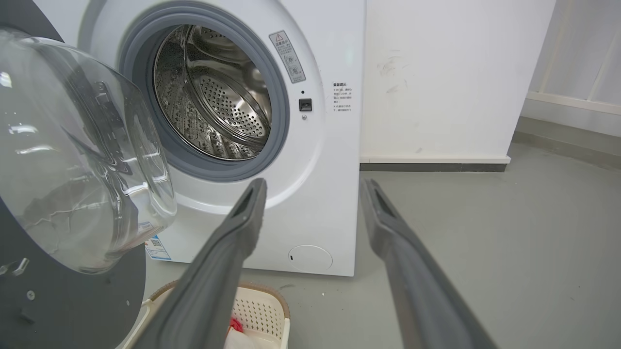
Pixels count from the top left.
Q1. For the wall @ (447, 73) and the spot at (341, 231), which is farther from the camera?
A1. the wall @ (447, 73)

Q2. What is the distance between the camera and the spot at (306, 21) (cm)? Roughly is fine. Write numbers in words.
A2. thirty-four centimetres

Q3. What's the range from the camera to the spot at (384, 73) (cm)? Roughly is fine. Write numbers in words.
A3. ninety centimetres

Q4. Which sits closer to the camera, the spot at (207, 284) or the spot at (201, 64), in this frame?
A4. the spot at (207, 284)

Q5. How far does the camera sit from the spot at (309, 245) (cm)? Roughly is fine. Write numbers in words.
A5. fifty-nine centimetres

